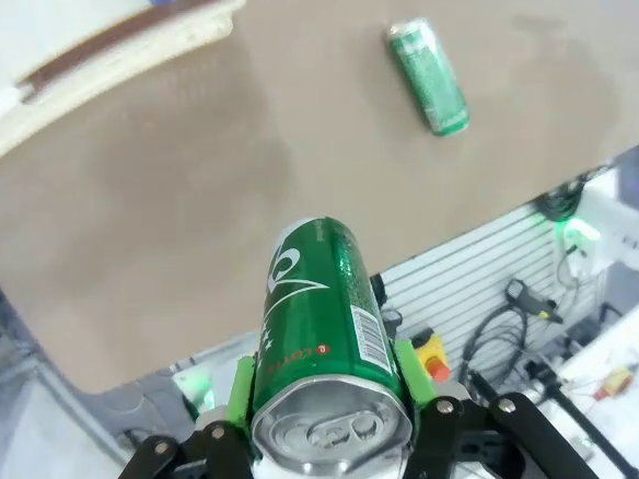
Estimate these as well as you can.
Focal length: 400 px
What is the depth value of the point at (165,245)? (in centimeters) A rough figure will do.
Approximately 43 centimeters.
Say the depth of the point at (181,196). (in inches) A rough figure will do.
Around 16 inches.
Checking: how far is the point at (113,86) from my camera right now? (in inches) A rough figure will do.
Its depth is about 14 inches.
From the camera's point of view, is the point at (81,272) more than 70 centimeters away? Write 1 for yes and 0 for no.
0
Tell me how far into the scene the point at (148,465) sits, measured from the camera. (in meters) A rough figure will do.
Its depth is about 0.09 meters.
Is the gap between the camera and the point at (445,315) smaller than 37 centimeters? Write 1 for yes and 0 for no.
0
